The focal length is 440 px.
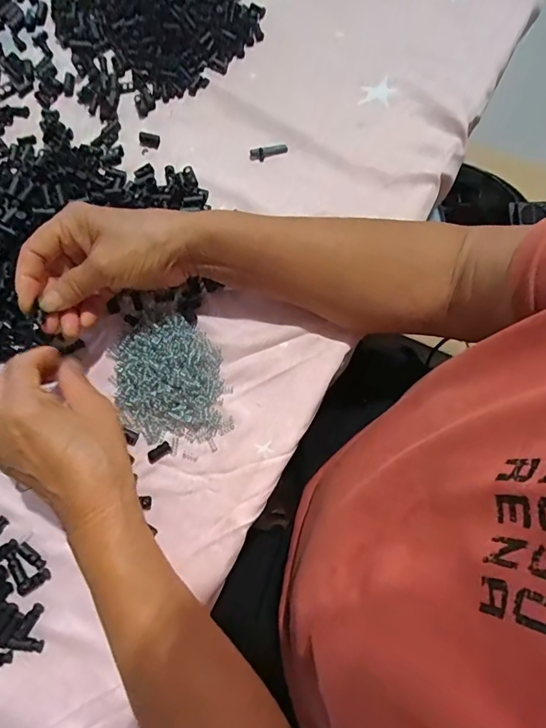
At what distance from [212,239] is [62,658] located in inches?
13.33

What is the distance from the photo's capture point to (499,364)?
0.860ft

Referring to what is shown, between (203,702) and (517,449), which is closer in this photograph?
(517,449)

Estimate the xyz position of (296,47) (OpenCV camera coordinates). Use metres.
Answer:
(0.023, -0.314, 0.439)

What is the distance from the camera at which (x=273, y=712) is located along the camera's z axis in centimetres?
27.9

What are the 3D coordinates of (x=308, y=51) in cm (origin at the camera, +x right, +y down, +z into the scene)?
(3.5, -30.6, 43.4)

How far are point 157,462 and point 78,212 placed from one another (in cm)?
20.2

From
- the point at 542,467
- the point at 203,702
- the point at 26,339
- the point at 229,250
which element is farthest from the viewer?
the point at 26,339

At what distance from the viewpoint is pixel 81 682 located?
336 millimetres

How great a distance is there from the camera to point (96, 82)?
1.405ft

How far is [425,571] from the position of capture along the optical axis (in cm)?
23.8

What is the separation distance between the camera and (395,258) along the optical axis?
33.3cm

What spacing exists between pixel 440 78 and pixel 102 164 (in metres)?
0.342

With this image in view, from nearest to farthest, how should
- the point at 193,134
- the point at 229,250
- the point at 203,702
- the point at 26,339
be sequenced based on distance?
the point at 203,702 → the point at 229,250 → the point at 26,339 → the point at 193,134

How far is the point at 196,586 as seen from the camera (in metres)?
0.347

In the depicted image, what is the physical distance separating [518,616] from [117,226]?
1.047 feet

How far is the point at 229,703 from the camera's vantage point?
257mm

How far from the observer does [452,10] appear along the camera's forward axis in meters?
0.457

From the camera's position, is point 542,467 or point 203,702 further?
point 203,702

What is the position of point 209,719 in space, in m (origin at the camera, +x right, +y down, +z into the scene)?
(-0.035, 0.197, 0.246)

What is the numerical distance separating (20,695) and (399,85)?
2.006 feet

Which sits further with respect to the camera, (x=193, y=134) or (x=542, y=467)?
(x=193, y=134)

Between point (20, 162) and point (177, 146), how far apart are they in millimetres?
145
